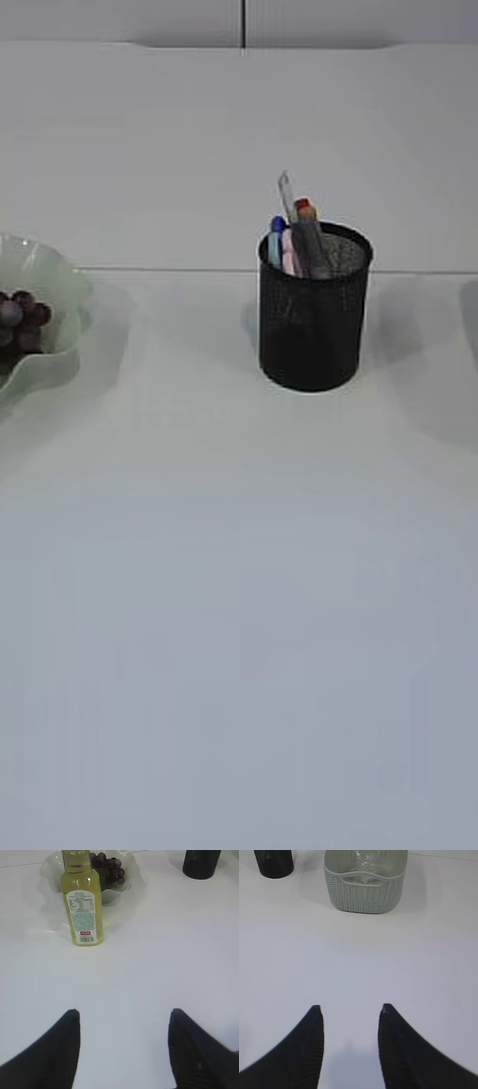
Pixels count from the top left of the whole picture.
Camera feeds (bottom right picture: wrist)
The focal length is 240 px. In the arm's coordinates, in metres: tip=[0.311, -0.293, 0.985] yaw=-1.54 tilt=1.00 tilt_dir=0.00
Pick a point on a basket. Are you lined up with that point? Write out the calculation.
Basket: at (363, 898)
Spot straight below the gripper: (340, 1076)
Gap right in the image ~ 0.041 m
Gap up in the image ~ 0.298 m
Image right, in the arm's axes = (cos(yaw), sin(yaw)) = (cos(-1.54), sin(-1.54)) = (0.031, -1.000)
Image up, in the arm's axes = (-sin(yaw), cos(yaw)) = (1.000, 0.031)
Move = gap right * image right + gap up * image up = 0.041 * (0.031, -1.000) + 0.298 * (1.000, 0.031) = (0.299, -0.032) m
New position = tip + move = (0.311, -0.293) + (0.299, -0.032) = (0.610, -0.325) m
Distance to move = sqrt(0.299**2 + (-0.032)**2) = 0.301 m
Lined up (within 0.02 m)? 0.301 >= 0.02, so no
